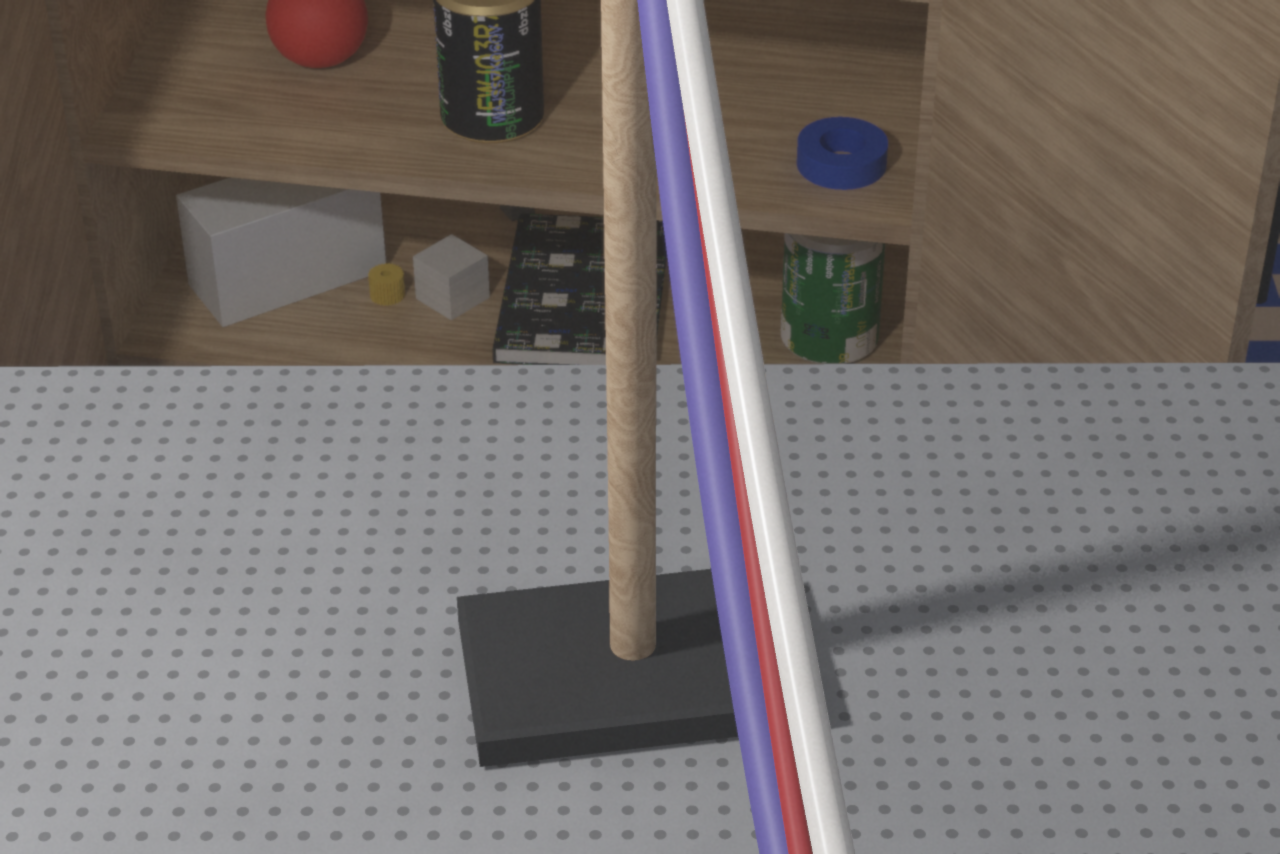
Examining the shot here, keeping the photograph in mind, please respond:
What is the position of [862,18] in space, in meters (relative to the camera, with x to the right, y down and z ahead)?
(0.168, -0.308, 1.931)

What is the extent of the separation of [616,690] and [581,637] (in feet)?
0.086

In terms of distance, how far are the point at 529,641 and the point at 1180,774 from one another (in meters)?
0.207

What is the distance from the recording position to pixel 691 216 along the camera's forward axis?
59.5cm

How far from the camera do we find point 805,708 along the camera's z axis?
505 millimetres

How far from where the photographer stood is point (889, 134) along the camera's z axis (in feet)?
5.947

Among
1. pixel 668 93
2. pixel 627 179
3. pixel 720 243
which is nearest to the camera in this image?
pixel 720 243

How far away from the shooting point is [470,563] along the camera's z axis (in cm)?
86.6

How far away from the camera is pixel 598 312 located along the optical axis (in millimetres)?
1940

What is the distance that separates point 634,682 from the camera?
2.631 ft

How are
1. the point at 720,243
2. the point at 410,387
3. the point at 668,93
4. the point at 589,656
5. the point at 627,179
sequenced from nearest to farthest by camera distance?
the point at 720,243 → the point at 668,93 → the point at 627,179 → the point at 589,656 → the point at 410,387

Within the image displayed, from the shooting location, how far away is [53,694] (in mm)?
819

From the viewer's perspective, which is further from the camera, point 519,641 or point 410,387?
point 410,387

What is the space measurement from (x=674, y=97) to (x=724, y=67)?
51.11 inches

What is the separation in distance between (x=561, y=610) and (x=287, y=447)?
142 millimetres

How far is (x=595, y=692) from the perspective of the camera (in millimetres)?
799

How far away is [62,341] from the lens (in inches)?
69.54

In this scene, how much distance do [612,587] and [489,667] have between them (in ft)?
0.159

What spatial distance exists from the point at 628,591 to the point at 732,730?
0.055m

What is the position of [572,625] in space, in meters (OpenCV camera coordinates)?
(-0.022, 0.064, 0.822)

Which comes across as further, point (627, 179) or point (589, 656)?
point (589, 656)

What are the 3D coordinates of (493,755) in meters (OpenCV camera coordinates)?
(-0.045, 0.101, 0.790)

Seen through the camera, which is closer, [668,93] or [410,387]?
[668,93]
